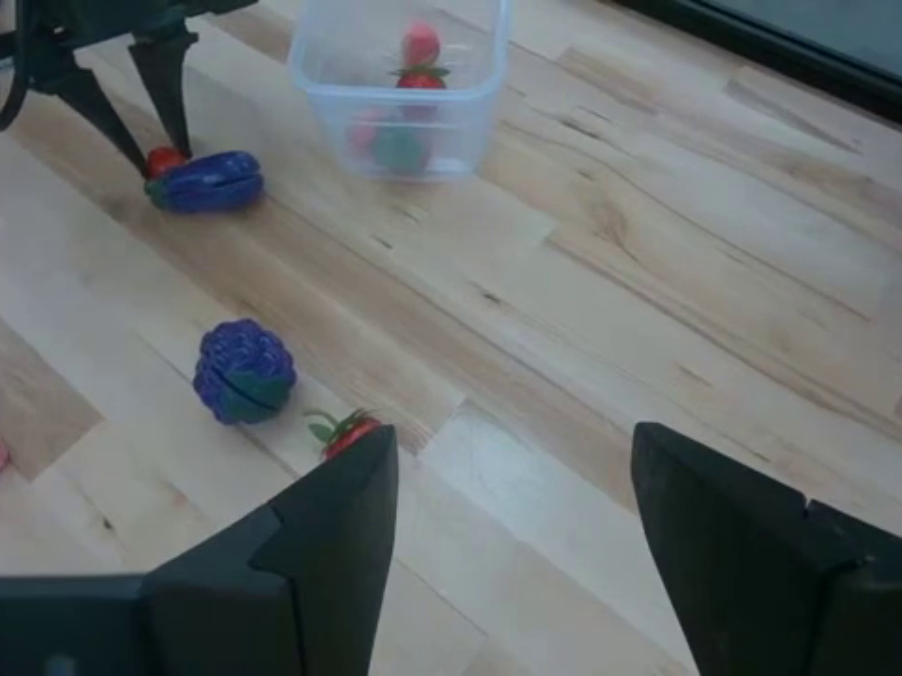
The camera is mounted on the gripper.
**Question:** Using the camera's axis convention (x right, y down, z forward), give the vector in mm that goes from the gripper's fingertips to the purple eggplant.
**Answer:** (-165, -117, 273)

